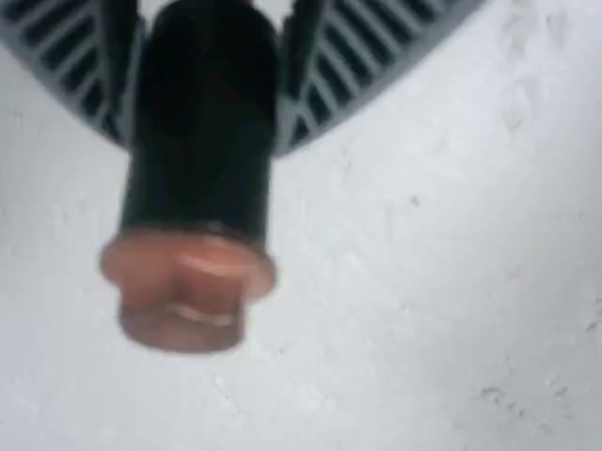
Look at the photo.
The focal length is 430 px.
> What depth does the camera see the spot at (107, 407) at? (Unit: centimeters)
about 23 centimeters
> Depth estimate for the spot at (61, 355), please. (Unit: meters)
about 0.25 meters
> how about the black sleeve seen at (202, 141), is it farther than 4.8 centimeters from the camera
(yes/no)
yes
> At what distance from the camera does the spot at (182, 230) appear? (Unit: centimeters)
about 9 centimeters
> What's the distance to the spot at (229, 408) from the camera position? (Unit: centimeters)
about 23 centimeters
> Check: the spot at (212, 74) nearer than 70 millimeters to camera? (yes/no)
no
